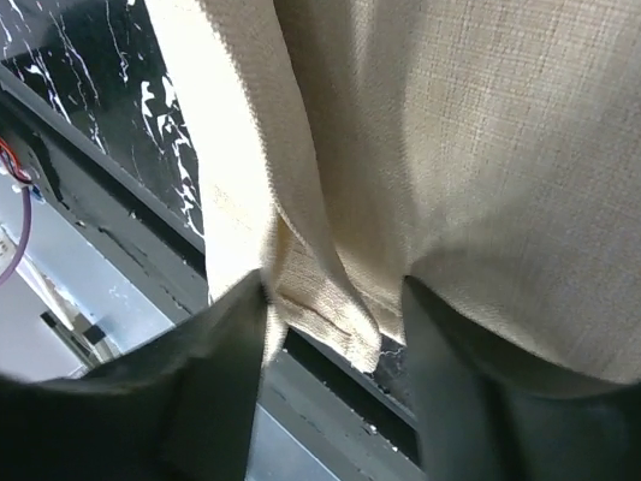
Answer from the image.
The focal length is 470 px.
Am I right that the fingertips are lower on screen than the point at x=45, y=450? no
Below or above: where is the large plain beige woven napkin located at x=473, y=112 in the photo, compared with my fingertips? above
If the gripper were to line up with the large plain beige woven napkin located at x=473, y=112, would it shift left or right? right
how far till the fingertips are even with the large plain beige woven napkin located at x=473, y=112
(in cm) 0.6 centimeters
